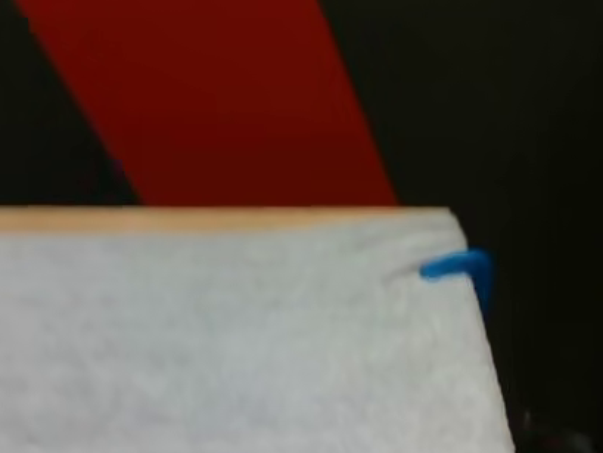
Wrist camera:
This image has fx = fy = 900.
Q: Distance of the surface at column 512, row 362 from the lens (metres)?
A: Roughly 1.26 m.
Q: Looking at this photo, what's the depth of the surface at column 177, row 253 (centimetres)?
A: Roughly 68 cm.
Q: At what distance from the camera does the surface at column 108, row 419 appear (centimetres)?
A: Roughly 56 cm.
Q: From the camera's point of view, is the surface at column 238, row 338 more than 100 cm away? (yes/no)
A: No.
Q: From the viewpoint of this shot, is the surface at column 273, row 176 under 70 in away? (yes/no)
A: Yes.
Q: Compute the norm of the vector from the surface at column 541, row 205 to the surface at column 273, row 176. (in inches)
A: Roughly 13 in.
